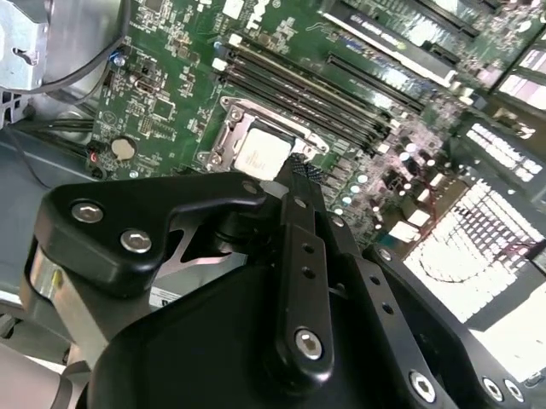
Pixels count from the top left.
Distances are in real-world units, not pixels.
- The spot at (x=514, y=231) to the spot at (x=504, y=90), how far? Tell me briefly.
- Roughly 12.0 centimetres.
- How do the spot at (x=59, y=247) and the spot at (x=504, y=90) compare, which is closer to the camera? Tell me briefly.
- The spot at (x=59, y=247), by the look of it.
- Is it the case that the spot at (x=514, y=231) is closer to the camera than the spot at (x=388, y=308)? Answer yes or no.
- no
- Estimate the distance from the camera to the spot at (x=479, y=77). Tell me briefly.
- Somewhere near 26.4 centimetres.
